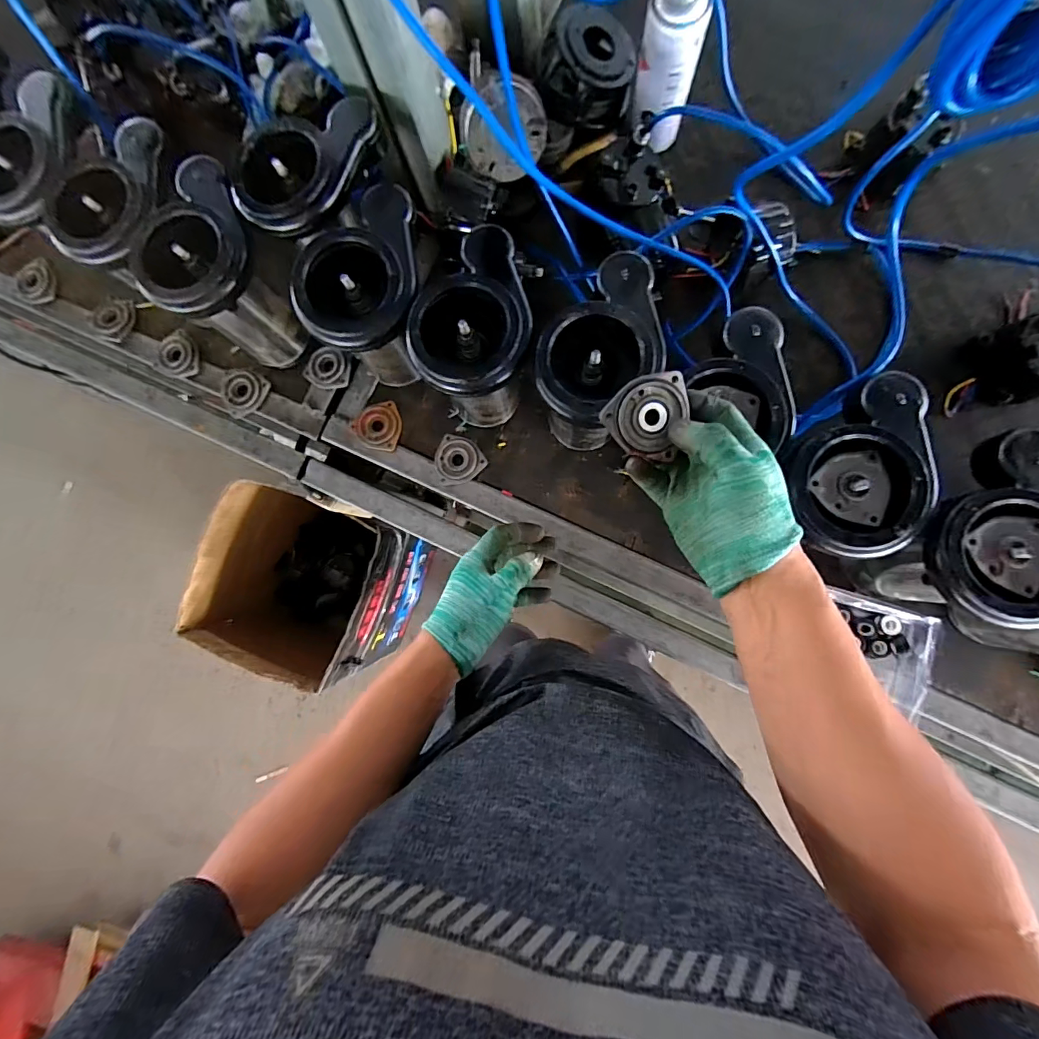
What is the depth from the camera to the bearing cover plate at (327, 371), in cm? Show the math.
Edges: (303, 368), (352, 368)
Real span across the line of sight ≈ 6.7 cm
Apparent span = 352 − 303 = 49 px
Focal length ≈ 470 px
Distance from the camera = focal length × real span ÷ apparent span = 470 × 6.7 ÷ 49 = 64.3 cm
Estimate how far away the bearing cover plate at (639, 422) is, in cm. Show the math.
Edges: (599, 416), (690, 416)
Real span across the line of sight ≈ 7.0 cm
Apparent span = 690 − 599 = 91 px
Distance from the camera = focal length × real span ÷ apparent span = 470 × 7.0 ÷ 91 = 36.2 cm
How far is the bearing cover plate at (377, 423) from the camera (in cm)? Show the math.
Edges: (352, 425), (403, 425)
Real span across the line of sight ≈ 7.0 cm
Apparent span = 403 − 352 = 51 px
Distance from the camera = focal length × real span ÷ apparent span = 470 × 7.0 ÷ 51 = 64.5 cm
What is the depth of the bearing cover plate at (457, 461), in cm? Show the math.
Edges: (433, 460), (487, 460)
Real span across the line of sight ≈ 7.2 cm
Apparent span = 487 − 433 = 54 px
Distance from the camera = focal length × real span ÷ apparent span = 470 × 7.2 ÷ 54 = 62.7 cm
